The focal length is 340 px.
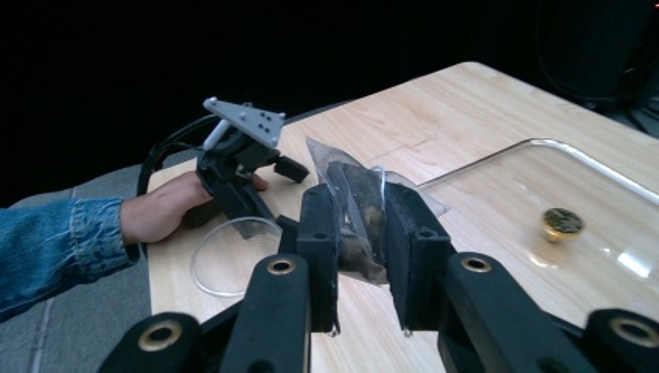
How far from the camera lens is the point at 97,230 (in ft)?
1.128

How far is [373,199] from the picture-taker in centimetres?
10.2

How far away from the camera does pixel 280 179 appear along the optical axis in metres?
0.443

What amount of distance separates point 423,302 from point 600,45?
5.601ft

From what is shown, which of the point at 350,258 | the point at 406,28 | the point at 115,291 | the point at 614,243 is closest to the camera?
the point at 350,258

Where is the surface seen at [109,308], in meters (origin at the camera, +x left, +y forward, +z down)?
(0.722, 1.104, 0.403)

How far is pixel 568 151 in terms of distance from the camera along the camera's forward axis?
412 mm

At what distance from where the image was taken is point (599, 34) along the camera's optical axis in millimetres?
1291

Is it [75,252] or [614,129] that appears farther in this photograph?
[614,129]

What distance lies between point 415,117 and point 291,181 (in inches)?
8.54

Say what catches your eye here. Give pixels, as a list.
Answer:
- small clear packet (358, 213)

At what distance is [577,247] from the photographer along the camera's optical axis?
31.5 centimetres

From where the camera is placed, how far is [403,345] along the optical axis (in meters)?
0.271

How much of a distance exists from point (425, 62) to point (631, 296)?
137.1 centimetres

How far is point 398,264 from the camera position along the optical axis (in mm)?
85

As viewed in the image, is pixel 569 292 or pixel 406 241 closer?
pixel 406 241

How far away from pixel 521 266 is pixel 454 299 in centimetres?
29.1

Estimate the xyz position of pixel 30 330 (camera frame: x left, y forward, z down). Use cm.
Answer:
(96.3, 108.4, 46.5)
